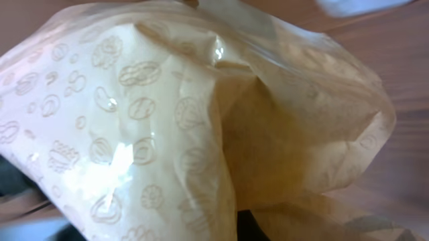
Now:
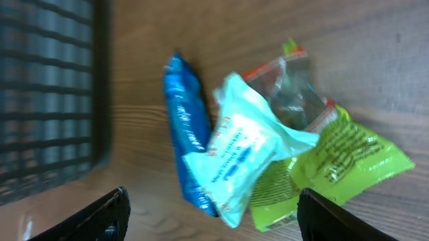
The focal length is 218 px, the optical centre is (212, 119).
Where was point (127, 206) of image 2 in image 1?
on the gripper
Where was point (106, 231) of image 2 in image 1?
on the gripper
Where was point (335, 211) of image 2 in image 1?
on the gripper
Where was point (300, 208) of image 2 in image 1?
on the gripper
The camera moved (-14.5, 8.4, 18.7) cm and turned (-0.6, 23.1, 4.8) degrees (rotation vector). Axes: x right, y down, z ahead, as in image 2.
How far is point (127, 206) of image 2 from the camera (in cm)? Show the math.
Same point in image 1: it moves with the camera, so can't triangulate
Depth ≈ 9.4 cm
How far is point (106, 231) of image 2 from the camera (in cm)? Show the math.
Same point in image 1: it moves with the camera, so can't triangulate
Depth ≈ 7.8 cm
